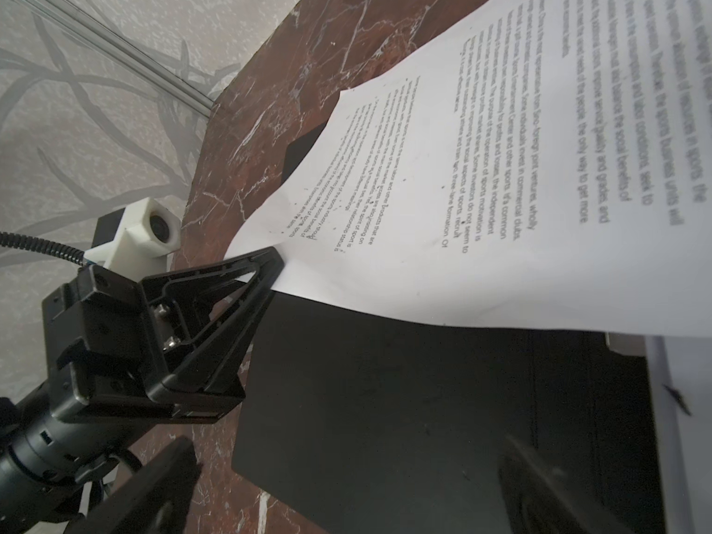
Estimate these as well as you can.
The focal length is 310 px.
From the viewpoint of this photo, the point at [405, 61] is 10 inches away.
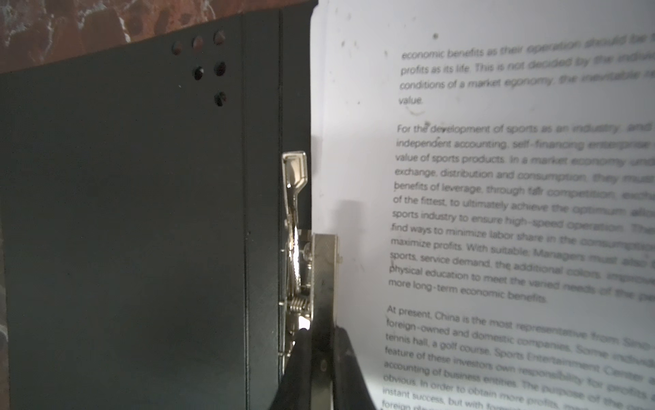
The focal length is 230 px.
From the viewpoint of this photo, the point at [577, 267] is 3 inches away.
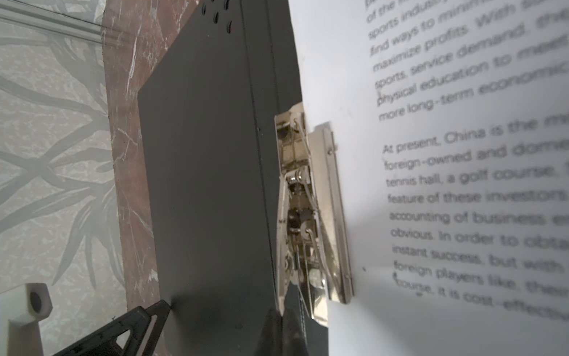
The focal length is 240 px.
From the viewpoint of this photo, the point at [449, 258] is 3 inches away.
